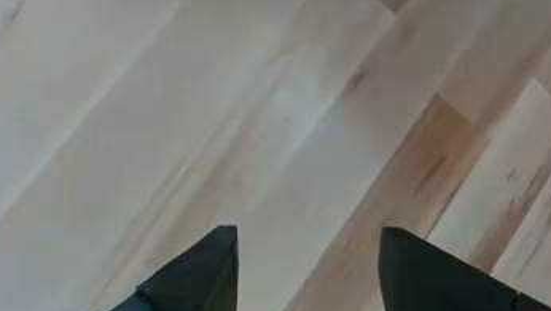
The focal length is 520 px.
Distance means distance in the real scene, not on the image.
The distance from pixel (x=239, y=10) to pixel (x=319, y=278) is six inches.
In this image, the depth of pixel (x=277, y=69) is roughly eleven inches.
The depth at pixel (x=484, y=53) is twelve inches.
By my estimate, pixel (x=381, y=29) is eleven inches from the camera.
